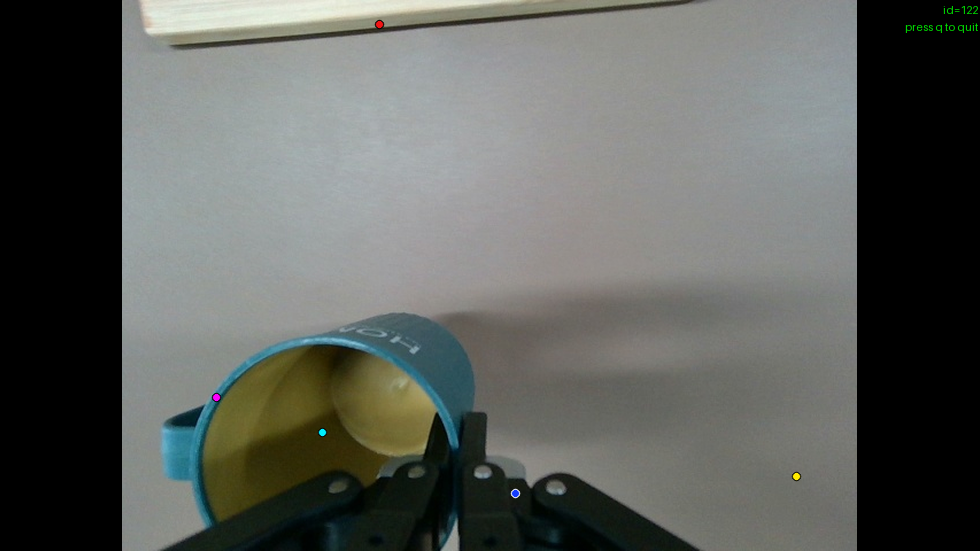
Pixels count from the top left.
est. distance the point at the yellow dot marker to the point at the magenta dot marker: 34.0 centimeters.
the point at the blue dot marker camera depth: 11.5 centimeters.
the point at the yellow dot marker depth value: 29.2 centimeters.
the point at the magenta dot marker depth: 12.9 centimeters.
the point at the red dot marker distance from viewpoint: 26.3 centimeters.
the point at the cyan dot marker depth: 19.5 centimeters.
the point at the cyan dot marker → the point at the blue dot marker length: 11.4 centimeters.
